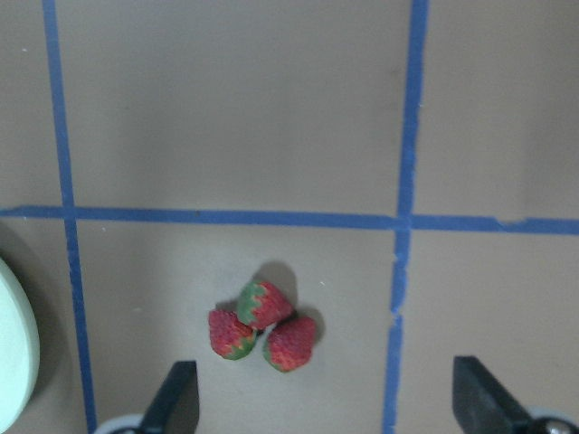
how far r the fingers from the plate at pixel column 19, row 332 -> 28.2 cm
